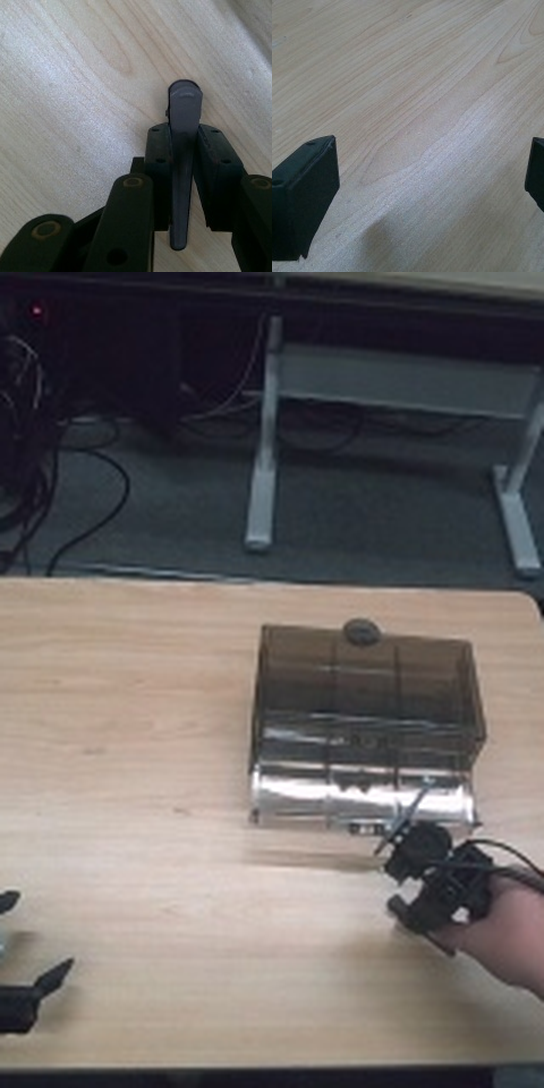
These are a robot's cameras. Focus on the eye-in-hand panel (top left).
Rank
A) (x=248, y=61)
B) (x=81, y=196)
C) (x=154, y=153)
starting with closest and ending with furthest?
(x=154, y=153)
(x=248, y=61)
(x=81, y=196)

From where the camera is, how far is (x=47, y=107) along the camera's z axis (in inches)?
4.38

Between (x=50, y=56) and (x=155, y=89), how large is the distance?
4.6cm

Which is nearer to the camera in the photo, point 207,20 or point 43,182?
point 207,20

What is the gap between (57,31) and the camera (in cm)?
10.4

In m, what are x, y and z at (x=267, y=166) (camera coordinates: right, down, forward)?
(0.060, 0.014, 0.106)

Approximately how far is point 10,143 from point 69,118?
0.03 meters

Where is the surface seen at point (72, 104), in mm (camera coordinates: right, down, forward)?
(-27, -13, 110)

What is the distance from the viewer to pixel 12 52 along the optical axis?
108 millimetres

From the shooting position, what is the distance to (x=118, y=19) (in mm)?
101

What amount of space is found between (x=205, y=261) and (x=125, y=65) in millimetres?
101

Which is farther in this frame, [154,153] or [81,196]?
[81,196]

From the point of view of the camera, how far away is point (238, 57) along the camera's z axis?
98 millimetres

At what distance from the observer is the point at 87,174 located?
4.56 inches

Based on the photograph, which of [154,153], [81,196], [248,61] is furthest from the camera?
[81,196]

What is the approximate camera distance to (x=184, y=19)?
0.320 feet

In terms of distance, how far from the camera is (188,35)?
99mm

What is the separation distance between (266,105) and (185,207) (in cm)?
5.6

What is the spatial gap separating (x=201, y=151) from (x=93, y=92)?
53 mm

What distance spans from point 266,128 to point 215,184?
48 millimetres

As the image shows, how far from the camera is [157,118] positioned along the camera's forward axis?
10.4 centimetres

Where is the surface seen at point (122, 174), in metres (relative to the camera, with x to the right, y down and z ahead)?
(-0.006, 0.017, 0.114)

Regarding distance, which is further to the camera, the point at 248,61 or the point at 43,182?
the point at 43,182
